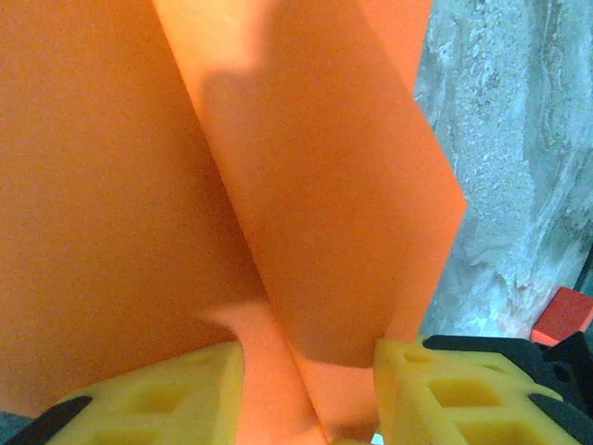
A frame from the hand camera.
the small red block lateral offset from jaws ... right by 23.4 centimetres
